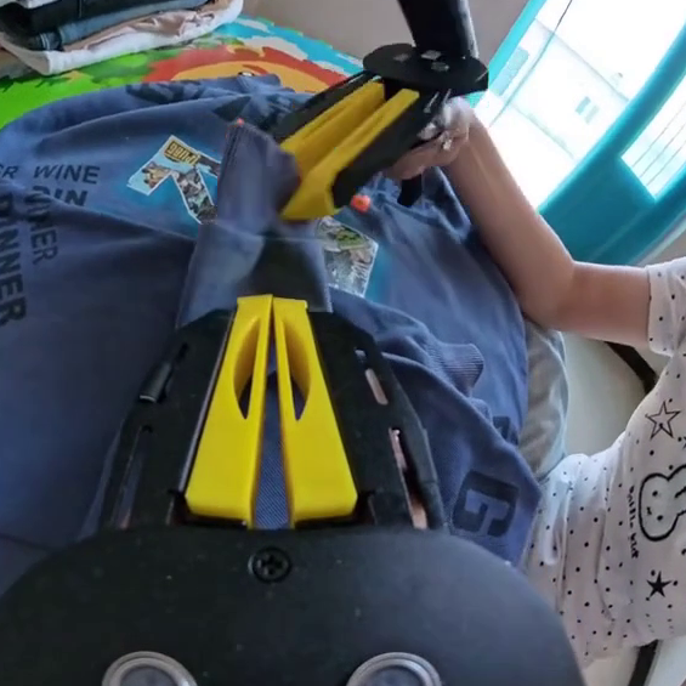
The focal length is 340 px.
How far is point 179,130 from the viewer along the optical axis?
0.871ft

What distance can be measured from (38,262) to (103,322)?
0.228ft

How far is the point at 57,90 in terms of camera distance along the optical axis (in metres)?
0.24

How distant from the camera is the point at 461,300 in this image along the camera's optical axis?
348mm

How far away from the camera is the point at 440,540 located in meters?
0.06

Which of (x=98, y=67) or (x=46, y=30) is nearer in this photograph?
(x=46, y=30)

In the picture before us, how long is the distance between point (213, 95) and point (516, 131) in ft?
6.31

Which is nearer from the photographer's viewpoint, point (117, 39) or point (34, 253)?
point (34, 253)

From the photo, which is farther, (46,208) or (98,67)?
(98,67)

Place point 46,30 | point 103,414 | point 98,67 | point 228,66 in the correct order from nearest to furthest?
1. point 103,414
2. point 46,30
3. point 98,67
4. point 228,66

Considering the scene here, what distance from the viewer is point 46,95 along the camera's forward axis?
9.23 inches

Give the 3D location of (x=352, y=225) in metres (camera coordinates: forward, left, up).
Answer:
(0.324, -0.012, 0.115)

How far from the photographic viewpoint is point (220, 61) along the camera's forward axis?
41.1cm

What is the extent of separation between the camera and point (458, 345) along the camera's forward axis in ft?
0.95

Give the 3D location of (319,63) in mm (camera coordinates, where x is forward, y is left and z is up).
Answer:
(541, 24, 556)

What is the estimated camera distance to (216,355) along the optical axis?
91mm

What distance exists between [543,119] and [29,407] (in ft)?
7.31

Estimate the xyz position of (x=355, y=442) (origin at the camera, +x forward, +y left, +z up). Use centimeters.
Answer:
(7.7, -0.3, -2.3)

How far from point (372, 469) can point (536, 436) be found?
58.1 centimetres

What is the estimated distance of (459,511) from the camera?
0.21 meters

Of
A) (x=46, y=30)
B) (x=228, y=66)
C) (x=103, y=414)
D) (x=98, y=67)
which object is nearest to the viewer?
(x=103, y=414)

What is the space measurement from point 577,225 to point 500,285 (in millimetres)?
2056

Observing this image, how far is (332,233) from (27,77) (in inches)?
19.01
